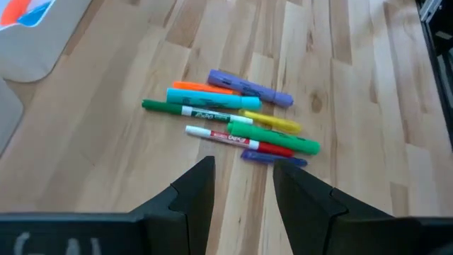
> The gripper tips — how far from the purple marker located at x=221, y=78 (cm)? Round it.
around 21 cm
> How far should I advance the hand so its fingertips are level with the green marker located at x=239, y=129 (cm)? Round it.
around 17 cm
